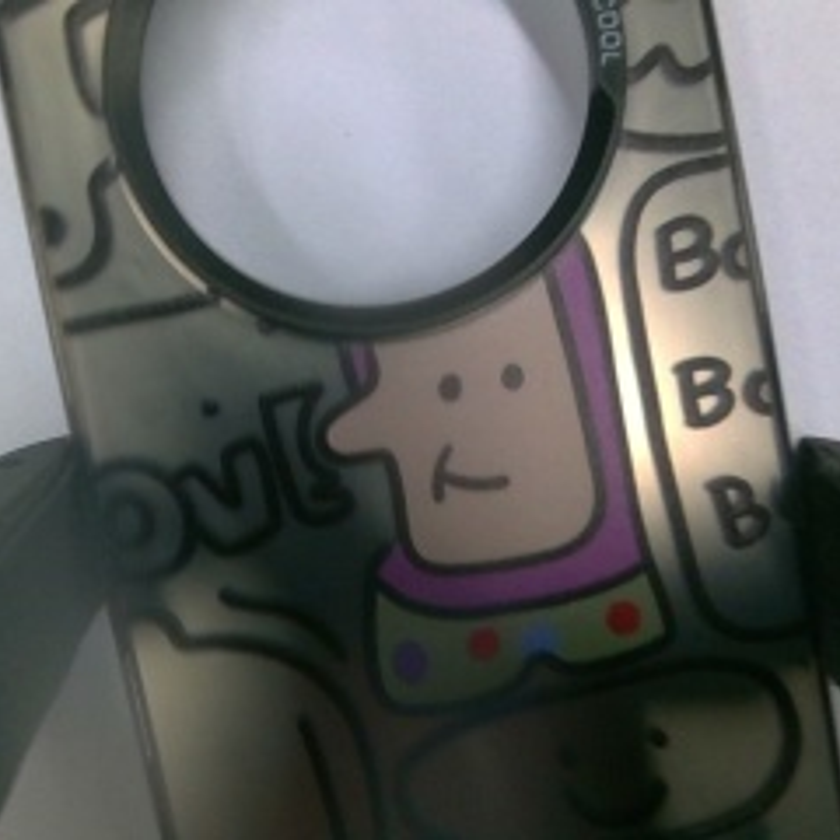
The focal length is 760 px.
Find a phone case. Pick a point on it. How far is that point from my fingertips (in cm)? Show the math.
Where the fingertips would meet: pixel (426, 464), depth ≈ 11.2 cm
Phone case: pixel (456, 607), depth ≈ 7.6 cm
Forward = object depth − fingertip depth = 7.6 − 11.2 = -3.6 cm
Right of the fingertips ≈ 0.0 cm
Down from the fingertips ≈ 1.2 cm
Straight-line distance = √(forward² + right² + down²) = √((-3.6)² + 0.0² + 1.2²) = 3.8 cm
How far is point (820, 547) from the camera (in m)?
0.077
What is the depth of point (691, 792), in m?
0.077
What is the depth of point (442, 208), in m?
0.092
